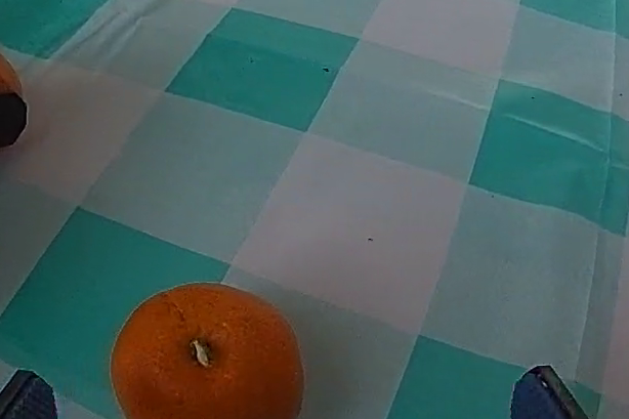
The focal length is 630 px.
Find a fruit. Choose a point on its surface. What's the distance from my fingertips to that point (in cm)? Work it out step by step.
Where the fingertips would meet: pixel (290, 384), depth ≈ 12.9 cm
Fruit: pixel (204, 361), depth ≈ 12.7 cm
Forward = object depth - fingertip depth = 12.7 - 12.9 = -0.2 cm
Right of the fingertips ≈ -1.8 cm
Down from the fingertips ≈ -0.6 cm
Straight-line distance = √(forward² + right² + down²) = √((-0.2)² + (-1.8)² + (-0.6)²) = 1.9 cm
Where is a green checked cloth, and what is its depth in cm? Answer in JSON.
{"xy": [471, 0], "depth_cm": 26.2}
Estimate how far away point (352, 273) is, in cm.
18.2
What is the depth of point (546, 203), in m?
0.194
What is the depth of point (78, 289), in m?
0.180
